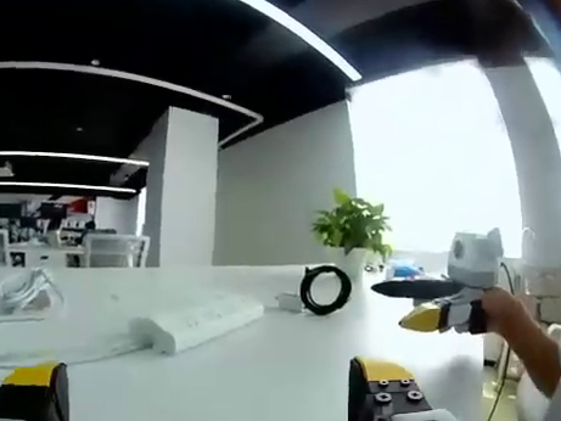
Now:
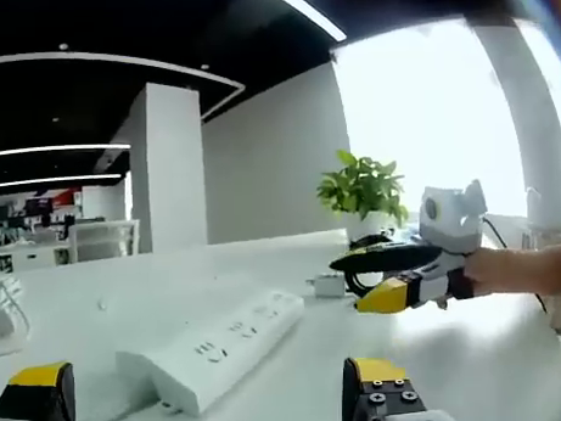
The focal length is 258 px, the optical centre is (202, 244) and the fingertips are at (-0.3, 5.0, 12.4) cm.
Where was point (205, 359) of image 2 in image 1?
[184, 324]
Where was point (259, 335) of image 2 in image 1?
[223, 319]
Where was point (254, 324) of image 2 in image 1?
[221, 313]
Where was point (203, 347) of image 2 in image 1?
[185, 318]
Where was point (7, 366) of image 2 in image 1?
[47, 326]
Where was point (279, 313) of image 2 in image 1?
[241, 311]
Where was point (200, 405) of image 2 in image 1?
[176, 347]
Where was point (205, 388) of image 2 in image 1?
[181, 337]
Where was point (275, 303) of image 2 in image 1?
[240, 305]
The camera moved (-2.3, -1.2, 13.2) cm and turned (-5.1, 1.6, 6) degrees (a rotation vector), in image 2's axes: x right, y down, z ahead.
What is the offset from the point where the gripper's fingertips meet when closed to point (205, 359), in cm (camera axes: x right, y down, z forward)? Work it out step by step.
Match in image 1: (184, 324)
Lens distortion: small
With the camera's turn undone = (184, 324) rotated by (5.1, -1.6, -6) degrees = (184, 301)
Parallax in y = 301 - 359 = -58 px
Pixels from centre = 301 - 244 = 57 px
Depth = (focal length * move down - pixels from centre * move ahead) / parallax = (258 * (-1.2) - 57 * 13.2) / (-58) = (-309.6 - 752.4) / (-58) = -1062 / (-58) = 18.3 cm
Right of the camera ≈ 0.2 cm
Down from the camera ≈ 8.8 cm
From the fingertips = (right, down, depth) - fingertips = (0.2, 8.8, 18.3) - (-0.3, 5.0, 12.4) = (0.5, 3.8, 5.9) cm
Would closing now pinch that exact spot? no
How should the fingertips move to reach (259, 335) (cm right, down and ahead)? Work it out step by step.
Match in image 1: (223, 319)
Lens distortion: small
With the camera's turn undone = (223, 319) rotated by (5.1, -1.6, -6) degrees = (222, 292)
Parallax in y = 292 - 335 = -43 px
Pixels from centre = 292 - 244 = 48 px
Depth = (focal length * move down - pixels from centre * move ahead) / parallax = (258 * (-1.2) - 48 * 13.2) / (-43) = (-309.6 - 633.6) / (-43) = -943.2 / (-43) = 21.9 cm
Right of the camera ≈ 5.2 cm
Down from the camera ≈ 8.2 cm
From the fingertips = (right, down, depth) - fingertips = (5.2, 8.2, 21.9) - (-0.3, 5.0, 12.4) = (5.5, 3.2, 9.5) cm
Would closing now pinch that exact spot? no
